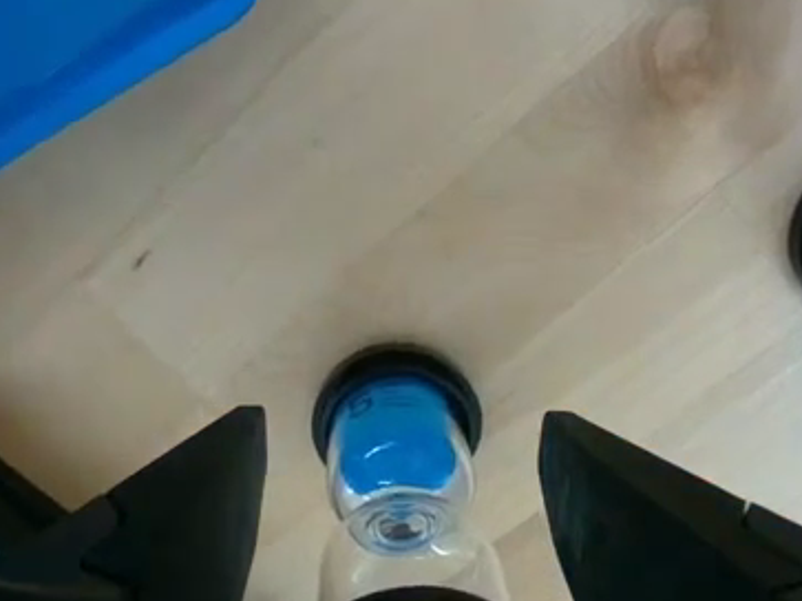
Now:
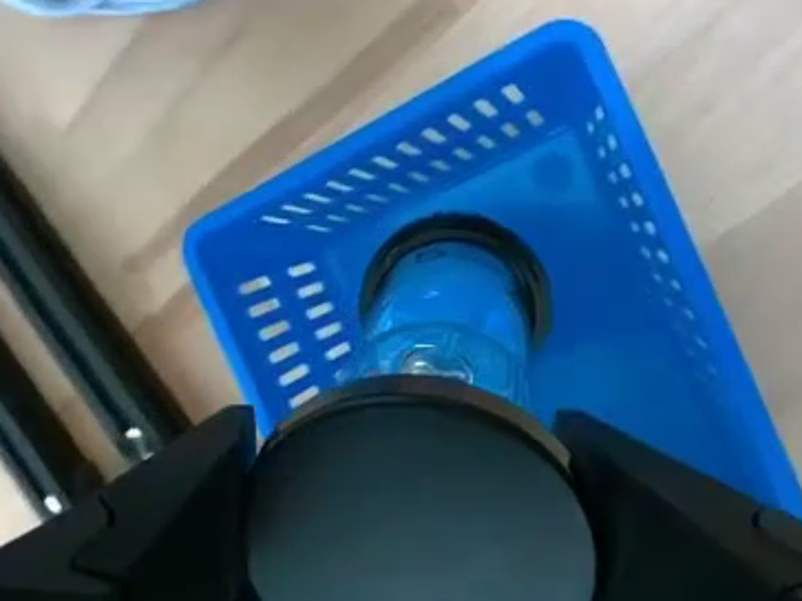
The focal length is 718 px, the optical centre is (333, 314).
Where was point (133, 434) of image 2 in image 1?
out of view
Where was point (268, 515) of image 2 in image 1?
moved
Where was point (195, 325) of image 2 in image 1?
out of view
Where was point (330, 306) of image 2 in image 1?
out of view
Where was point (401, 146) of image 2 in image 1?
out of view
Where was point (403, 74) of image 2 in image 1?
out of view
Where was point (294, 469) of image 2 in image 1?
moved
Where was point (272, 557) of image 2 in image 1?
moved
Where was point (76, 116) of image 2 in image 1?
out of view
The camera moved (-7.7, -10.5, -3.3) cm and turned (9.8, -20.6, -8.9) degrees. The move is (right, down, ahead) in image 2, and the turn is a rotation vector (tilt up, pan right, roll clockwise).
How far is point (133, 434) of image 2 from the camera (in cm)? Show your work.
In image 1: out of view, so can't triangulate
Estimated depth ~ 26.4 cm
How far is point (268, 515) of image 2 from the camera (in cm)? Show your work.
In image 1: it moved, so can't triangulate
Estimated depth ~ 9.0 cm
